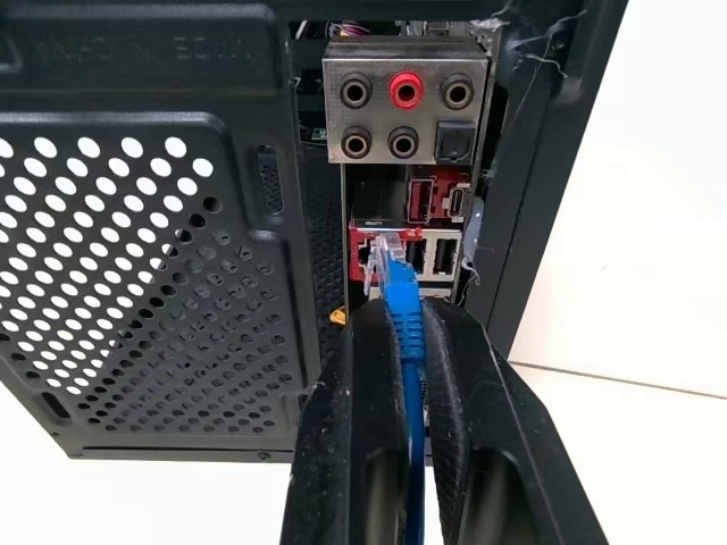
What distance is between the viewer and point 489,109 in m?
0.105

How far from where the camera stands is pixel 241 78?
0.321 feet

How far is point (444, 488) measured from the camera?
6.7 cm

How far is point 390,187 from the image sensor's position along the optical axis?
0.406 feet

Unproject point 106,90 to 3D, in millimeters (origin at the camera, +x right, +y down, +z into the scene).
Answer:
(-56, -41, 98)

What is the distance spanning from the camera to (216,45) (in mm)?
93

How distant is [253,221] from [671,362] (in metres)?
0.249

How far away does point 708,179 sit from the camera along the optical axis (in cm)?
20.3

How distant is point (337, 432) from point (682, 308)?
10.01 inches

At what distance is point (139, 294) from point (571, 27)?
135 mm

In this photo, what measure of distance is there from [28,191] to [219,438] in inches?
4.93

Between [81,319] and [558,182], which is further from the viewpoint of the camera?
[81,319]

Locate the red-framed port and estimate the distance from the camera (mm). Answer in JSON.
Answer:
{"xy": [359, 258], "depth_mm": 133}

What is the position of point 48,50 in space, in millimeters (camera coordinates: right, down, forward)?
(-65, -47, 93)

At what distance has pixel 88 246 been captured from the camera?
0.126 m

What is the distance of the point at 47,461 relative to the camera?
0.684 feet

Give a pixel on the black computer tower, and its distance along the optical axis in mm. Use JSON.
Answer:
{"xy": [159, 261], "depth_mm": 130}

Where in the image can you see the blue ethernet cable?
(403, 329)

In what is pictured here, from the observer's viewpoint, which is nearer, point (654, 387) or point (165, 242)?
point (165, 242)

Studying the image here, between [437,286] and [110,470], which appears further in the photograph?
[110,470]
